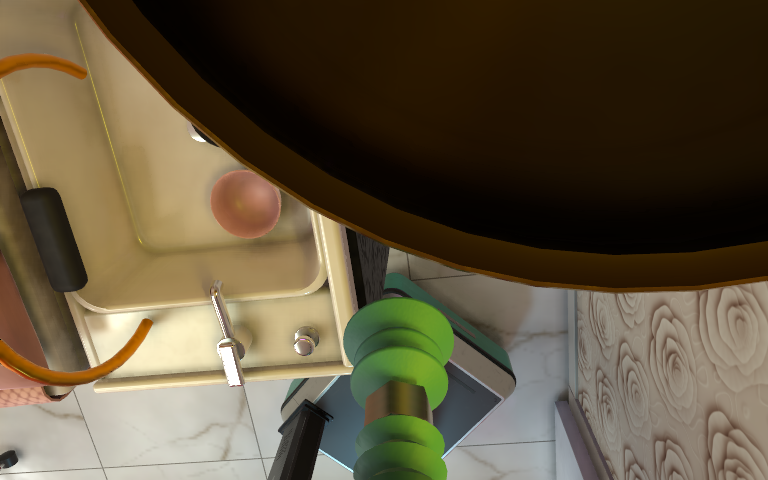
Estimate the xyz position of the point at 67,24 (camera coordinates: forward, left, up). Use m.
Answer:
(0.839, 0.488, 0.332)

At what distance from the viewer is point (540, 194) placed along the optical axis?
0.189m

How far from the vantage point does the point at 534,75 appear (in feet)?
0.648

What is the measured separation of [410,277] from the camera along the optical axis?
165.1 cm

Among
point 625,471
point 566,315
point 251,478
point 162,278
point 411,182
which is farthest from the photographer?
point 251,478

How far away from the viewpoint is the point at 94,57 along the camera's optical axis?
0.867 metres

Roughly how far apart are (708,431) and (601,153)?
0.815m

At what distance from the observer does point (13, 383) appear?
0.791m

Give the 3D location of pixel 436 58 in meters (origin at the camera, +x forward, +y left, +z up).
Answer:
(0.197, -0.019, 0.066)

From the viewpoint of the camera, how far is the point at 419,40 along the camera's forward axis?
19.5 centimetres

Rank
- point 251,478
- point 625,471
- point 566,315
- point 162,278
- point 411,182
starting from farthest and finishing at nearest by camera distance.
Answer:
point 251,478, point 566,315, point 625,471, point 162,278, point 411,182

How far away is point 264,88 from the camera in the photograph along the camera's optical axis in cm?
17.6

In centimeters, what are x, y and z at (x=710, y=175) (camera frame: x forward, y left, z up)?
(18.5, -11.1, 2.2)

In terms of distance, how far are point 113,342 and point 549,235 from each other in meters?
0.875

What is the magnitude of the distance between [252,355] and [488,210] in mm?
758

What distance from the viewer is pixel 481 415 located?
4.944 ft

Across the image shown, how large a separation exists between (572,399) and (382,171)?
171.7 cm

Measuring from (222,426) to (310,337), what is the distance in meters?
1.239

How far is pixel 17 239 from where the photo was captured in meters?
0.814

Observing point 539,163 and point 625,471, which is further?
point 625,471

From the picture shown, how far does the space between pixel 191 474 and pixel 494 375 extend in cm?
120.4

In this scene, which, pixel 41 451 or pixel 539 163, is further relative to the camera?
pixel 41 451

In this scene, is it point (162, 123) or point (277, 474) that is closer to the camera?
point (162, 123)
